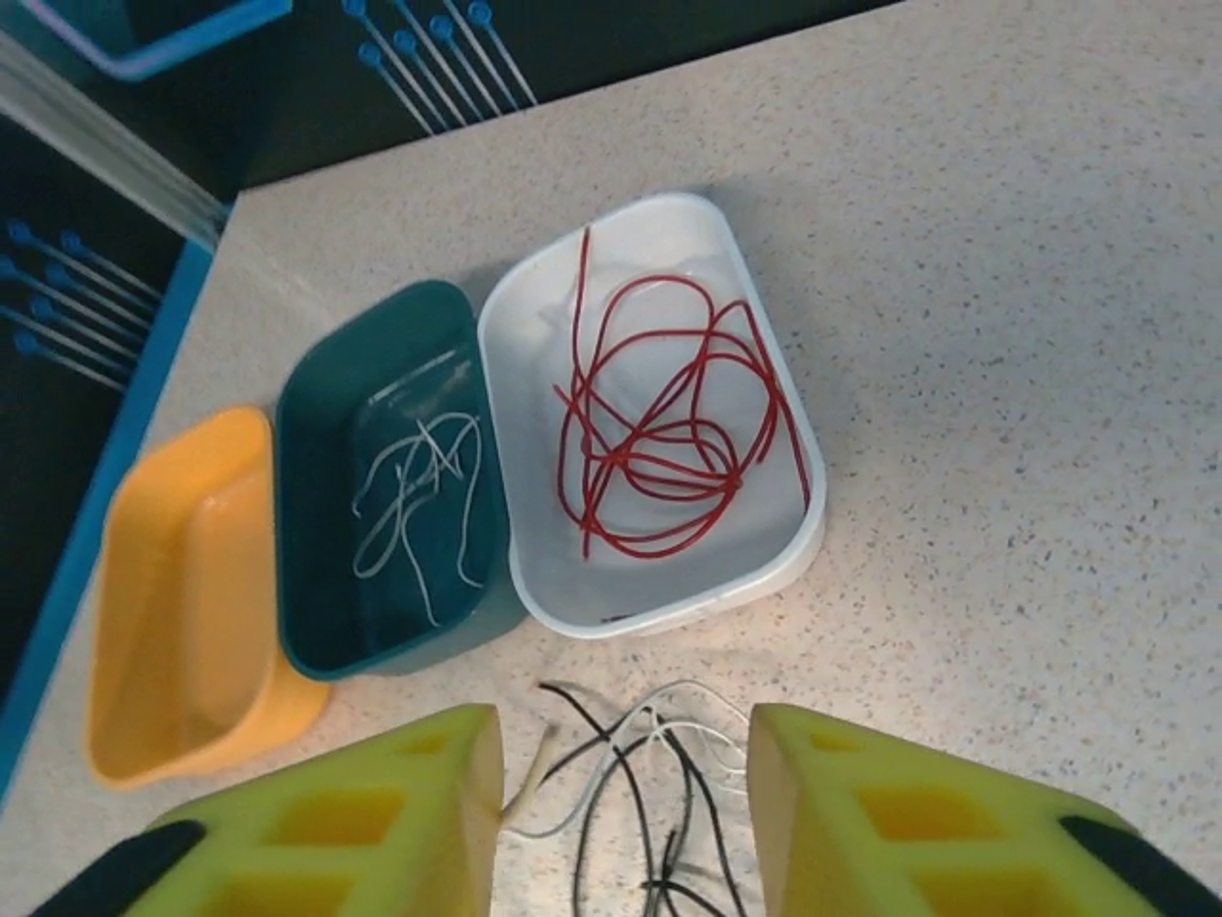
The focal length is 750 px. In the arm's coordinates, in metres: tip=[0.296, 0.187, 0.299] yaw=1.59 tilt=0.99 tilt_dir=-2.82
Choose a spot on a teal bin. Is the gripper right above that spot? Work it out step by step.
Teal bin: at (392, 524)
Going straight down, the gripper lands at: (895, 812)
Gap right in the picture: about -0.296 m
Gap up in the picture: about 0.185 m
Picture right, in the arm's axes = (cos(yaw), sin(yaw)) = (cos(1.59), sin(1.59)) = (-0.019, 1.000)
Picture up, in the arm's axes = (-sin(yaw), cos(yaw)) = (-1.000, -0.019)
Move = gap right * picture right + gap up * picture up = -0.296 * (-0.019, 1.000) + 0.185 * (-1.000, -0.019) = (-0.179, -0.300) m
Target = tip + move = (0.296, 0.187) + (-0.179, -0.300) = (0.117, -0.113) m
Distance to move = sqrt((-0.179)^2 + (-0.300)^2) = 0.349 m
Lined up (within 0.02 m)? 0.349 >= 0.02, so no
